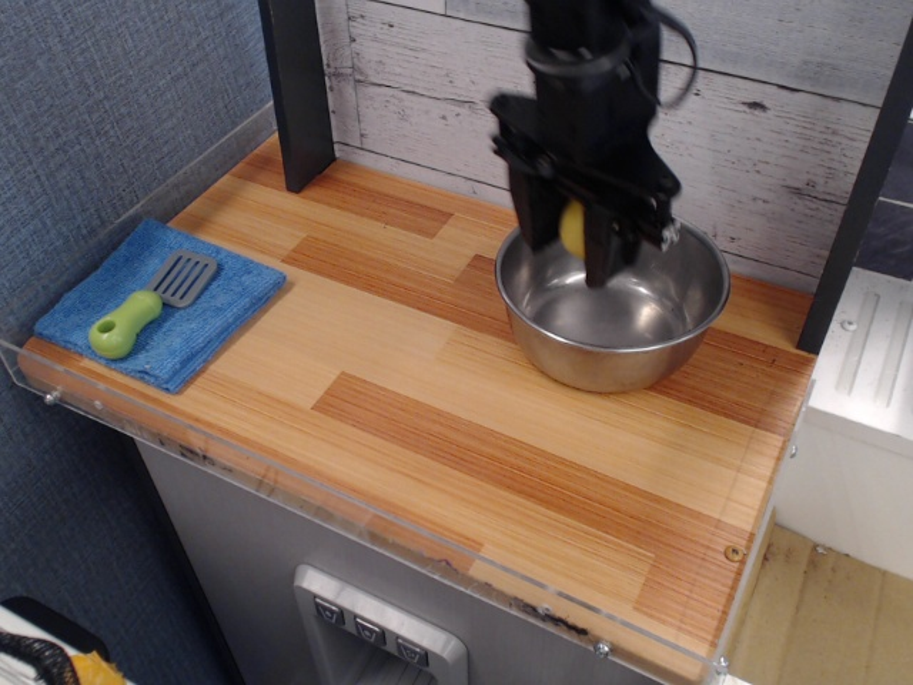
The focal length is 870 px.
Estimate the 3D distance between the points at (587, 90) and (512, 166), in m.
0.066
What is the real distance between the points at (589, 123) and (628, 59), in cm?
2.8
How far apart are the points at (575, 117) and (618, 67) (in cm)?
2.5
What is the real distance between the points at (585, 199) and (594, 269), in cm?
3.2
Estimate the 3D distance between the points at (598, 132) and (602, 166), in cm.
1.4
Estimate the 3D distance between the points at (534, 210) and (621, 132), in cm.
6.0
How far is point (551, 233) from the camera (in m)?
0.421
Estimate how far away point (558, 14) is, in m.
0.313
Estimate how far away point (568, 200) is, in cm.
41.6
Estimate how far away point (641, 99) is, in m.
0.355
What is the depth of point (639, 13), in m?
0.317
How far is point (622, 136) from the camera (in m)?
0.360
